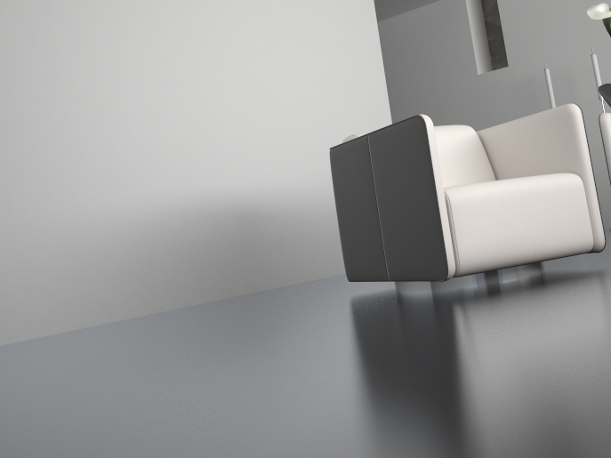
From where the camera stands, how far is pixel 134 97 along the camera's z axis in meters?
4.16

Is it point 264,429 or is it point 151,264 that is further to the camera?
point 151,264

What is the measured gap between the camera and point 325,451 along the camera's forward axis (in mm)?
1059

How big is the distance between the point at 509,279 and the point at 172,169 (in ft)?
6.66

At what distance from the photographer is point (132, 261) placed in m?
4.07

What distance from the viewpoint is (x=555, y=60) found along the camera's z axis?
6.30 m

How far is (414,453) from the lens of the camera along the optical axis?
3.23ft

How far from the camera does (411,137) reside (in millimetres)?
2892

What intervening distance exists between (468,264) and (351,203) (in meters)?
0.75

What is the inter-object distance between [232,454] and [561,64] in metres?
5.85

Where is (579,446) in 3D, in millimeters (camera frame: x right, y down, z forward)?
(308, 243, 903)

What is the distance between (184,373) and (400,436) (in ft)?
3.14

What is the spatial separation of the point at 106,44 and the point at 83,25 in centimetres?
15

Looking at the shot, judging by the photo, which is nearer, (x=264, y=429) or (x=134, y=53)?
(x=264, y=429)

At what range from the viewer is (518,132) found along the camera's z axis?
11.1 feet

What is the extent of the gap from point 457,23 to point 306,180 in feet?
9.13

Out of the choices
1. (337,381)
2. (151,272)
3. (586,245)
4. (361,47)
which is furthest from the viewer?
(361,47)

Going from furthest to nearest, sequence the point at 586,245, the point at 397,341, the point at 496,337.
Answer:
the point at 586,245
the point at 397,341
the point at 496,337

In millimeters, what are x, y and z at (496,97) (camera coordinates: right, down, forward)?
(1680, -1147, 6715)

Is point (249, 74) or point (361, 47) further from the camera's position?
point (361, 47)

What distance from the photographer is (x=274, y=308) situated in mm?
3375

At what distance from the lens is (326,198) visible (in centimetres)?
518

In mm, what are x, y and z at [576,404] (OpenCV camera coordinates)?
(369, 236, 1084)
